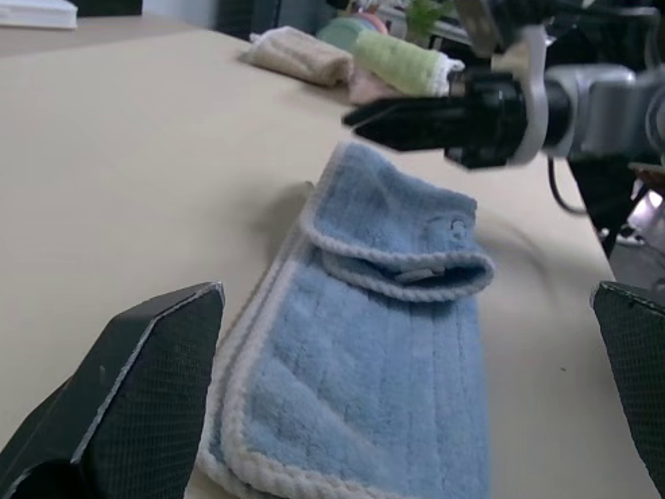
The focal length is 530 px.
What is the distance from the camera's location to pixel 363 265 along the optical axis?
0.959 ft

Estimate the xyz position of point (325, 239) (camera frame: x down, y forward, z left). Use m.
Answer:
(-0.006, 0.300, 0.003)

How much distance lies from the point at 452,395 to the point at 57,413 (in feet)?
0.65

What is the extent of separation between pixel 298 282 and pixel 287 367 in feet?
0.22

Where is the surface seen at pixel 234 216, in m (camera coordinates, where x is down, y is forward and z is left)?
(-0.021, 0.340, 0.062)

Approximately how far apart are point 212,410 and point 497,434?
0.12 meters

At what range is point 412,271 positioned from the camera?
0.29 meters

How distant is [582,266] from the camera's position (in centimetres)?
40.5

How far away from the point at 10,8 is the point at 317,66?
35.2 centimetres

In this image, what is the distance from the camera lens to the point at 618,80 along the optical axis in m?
0.34

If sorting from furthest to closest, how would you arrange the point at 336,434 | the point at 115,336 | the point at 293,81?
the point at 293,81 > the point at 336,434 > the point at 115,336

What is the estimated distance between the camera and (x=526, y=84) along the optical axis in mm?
323

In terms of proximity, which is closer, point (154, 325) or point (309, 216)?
point (154, 325)

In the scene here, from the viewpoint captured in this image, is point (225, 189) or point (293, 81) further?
point (293, 81)

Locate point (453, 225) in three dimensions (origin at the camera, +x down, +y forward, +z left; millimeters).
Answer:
(-16, 352, -81)

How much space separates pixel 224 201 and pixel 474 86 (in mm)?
174

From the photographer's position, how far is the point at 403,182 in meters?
0.38

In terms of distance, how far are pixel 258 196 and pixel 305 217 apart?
6.6 centimetres

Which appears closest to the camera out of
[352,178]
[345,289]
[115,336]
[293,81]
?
[115,336]

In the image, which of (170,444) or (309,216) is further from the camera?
(309,216)

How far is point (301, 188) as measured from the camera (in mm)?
405

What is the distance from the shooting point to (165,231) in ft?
1.00

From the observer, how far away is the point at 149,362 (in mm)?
72
